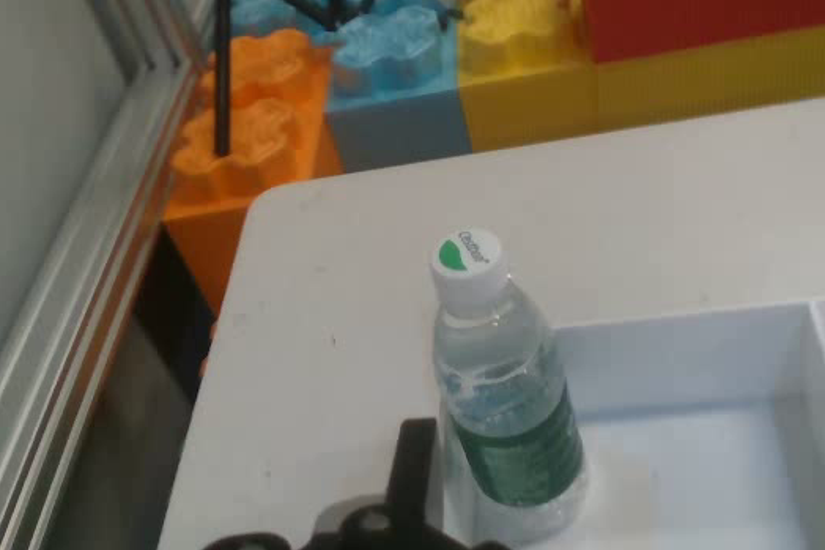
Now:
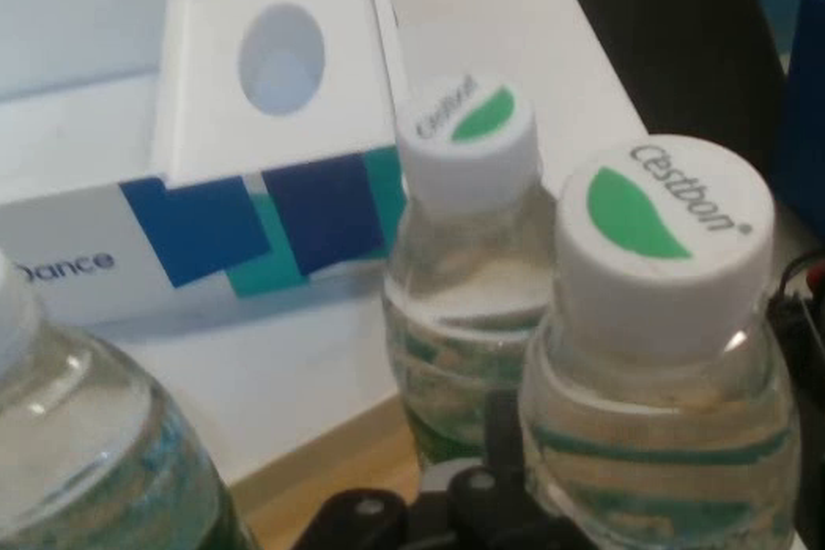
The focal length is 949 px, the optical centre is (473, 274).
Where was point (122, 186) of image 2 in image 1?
out of view
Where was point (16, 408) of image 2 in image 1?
out of view
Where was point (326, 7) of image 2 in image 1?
out of view
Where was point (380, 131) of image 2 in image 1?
out of view
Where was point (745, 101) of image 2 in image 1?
out of view
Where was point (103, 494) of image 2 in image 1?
out of view
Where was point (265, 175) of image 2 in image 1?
out of view
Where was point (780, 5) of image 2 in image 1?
out of view
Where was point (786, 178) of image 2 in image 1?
out of view
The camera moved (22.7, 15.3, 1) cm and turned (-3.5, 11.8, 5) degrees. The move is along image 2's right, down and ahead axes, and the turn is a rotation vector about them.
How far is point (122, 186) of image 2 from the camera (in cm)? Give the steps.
In image 1: out of view, so can't triangulate
Depth by eye ≈ 38.1 cm
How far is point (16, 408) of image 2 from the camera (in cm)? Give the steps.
In image 1: out of view, so can't triangulate
Depth by eye ≈ 20.3 cm
